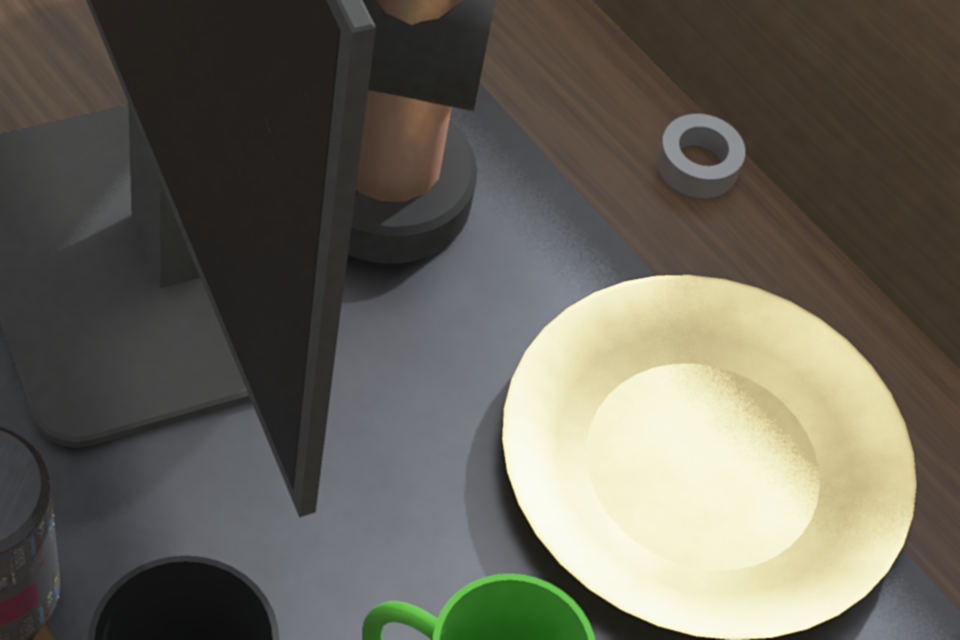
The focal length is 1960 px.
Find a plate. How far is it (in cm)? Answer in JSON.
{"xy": [709, 457], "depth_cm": 110.9}
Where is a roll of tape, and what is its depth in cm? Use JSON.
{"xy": [691, 172], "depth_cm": 120.7}
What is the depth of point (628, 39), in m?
1.289
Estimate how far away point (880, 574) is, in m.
1.059
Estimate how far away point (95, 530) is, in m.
1.039
